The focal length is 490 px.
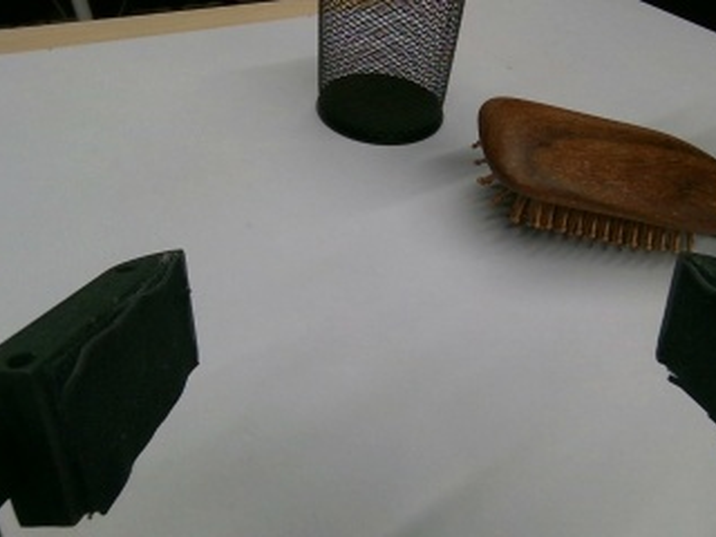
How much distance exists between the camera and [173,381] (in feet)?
0.27

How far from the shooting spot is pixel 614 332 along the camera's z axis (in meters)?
0.21

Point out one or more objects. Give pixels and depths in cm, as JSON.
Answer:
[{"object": "hairbrush", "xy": [605, 168], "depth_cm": 21.6}]

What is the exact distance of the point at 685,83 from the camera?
394mm

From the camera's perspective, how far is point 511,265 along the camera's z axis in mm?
232

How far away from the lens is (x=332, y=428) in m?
0.17

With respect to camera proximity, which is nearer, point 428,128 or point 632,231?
point 632,231

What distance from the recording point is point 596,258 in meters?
0.24

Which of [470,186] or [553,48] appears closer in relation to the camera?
[470,186]

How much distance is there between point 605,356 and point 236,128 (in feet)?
0.78

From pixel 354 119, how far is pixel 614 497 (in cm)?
23.3

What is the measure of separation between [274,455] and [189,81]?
0.867ft

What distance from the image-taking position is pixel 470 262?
23.1cm

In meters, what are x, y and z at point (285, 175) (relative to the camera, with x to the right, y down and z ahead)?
(-0.039, -0.050, 0.268)

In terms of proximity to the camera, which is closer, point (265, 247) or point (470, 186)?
point (265, 247)

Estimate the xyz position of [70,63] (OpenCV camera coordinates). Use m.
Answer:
(-0.190, -0.136, 0.336)

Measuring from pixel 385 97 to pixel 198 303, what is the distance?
0.515ft

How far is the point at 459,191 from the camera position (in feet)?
0.88
